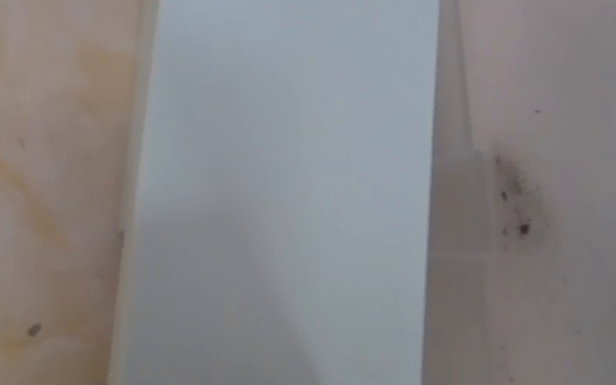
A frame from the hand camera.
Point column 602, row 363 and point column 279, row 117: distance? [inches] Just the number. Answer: 4
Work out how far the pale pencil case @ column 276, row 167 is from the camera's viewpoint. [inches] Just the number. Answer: 4
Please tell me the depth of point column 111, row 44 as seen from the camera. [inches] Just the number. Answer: 4
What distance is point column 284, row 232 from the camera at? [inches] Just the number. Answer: 4
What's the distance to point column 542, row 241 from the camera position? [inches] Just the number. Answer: 5
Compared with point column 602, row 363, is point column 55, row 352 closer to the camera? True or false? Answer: True.
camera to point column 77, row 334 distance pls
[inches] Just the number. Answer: 4
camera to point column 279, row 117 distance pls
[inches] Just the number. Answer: 4
